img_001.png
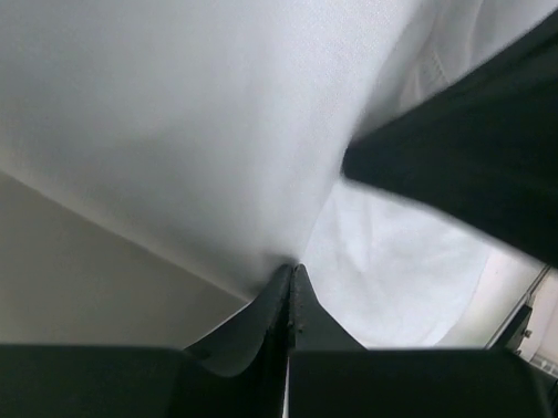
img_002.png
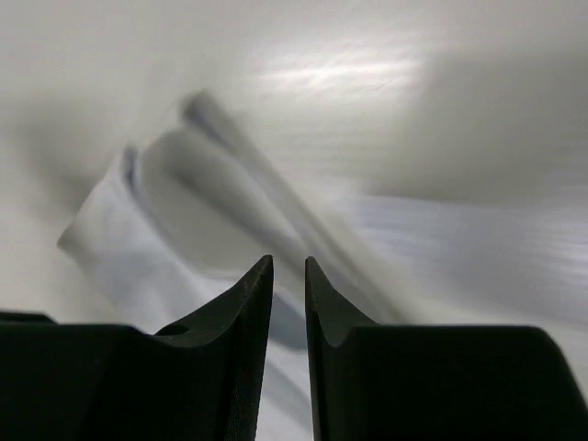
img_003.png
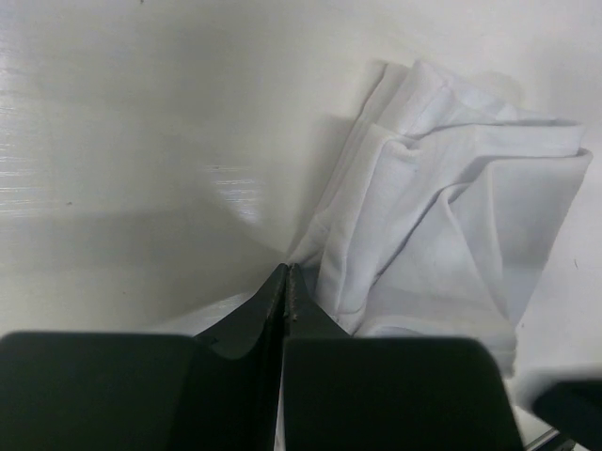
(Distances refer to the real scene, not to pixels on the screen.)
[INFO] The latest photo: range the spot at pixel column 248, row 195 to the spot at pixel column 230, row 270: 3cm.
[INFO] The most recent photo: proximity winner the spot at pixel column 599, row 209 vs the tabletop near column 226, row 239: The tabletop near column 226, row 239.
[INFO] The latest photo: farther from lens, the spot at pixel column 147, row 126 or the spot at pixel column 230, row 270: The spot at pixel column 230, row 270.
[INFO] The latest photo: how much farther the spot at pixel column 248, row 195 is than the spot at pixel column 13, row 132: 4cm.
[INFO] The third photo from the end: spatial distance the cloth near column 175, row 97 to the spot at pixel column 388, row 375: 8cm.
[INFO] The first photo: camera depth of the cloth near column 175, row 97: 10cm.
